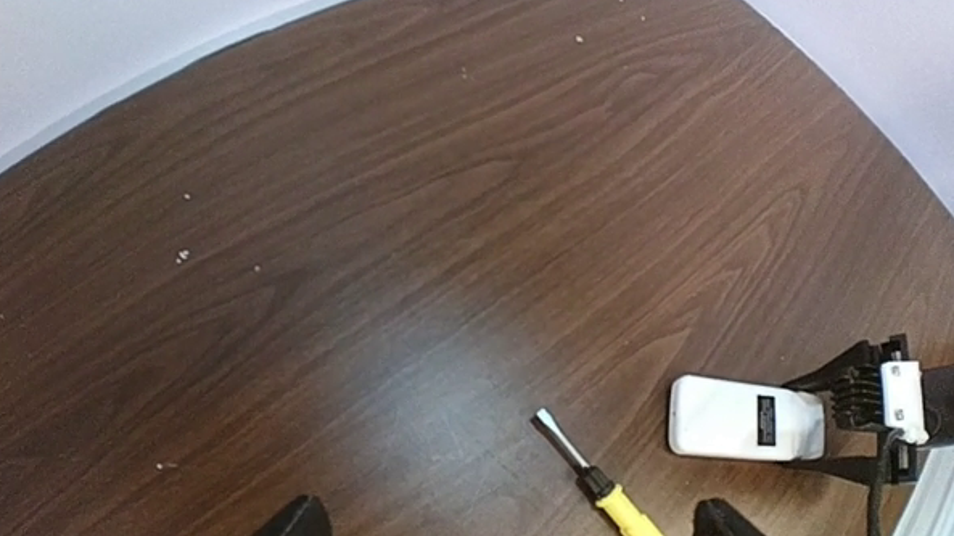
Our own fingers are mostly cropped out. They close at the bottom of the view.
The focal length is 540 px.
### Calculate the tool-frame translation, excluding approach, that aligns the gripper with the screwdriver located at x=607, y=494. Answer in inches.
2.3 in to the right, 6.8 in down

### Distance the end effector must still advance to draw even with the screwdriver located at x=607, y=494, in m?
0.151 m

